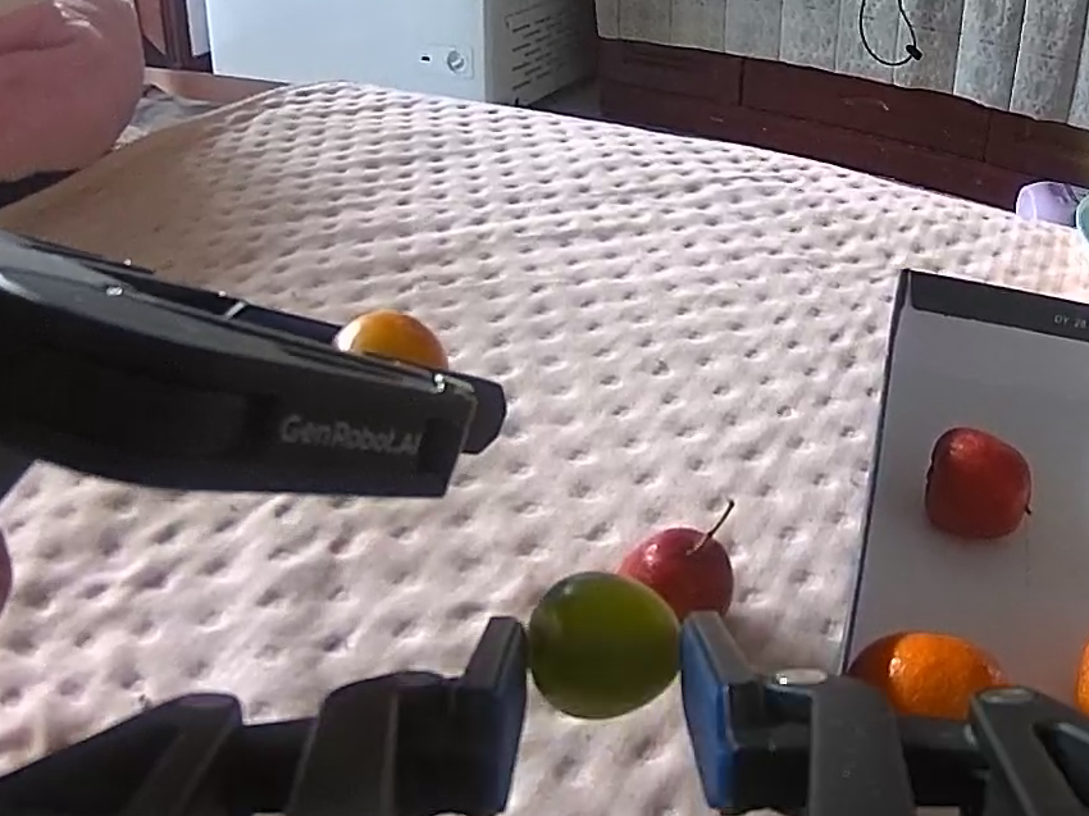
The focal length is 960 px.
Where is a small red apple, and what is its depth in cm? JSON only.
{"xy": [976, 488], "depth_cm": 26.9}
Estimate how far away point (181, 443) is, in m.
0.12
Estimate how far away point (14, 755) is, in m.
0.20
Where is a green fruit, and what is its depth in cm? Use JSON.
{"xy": [606, 638], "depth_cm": 13.5}
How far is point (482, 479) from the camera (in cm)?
31.2
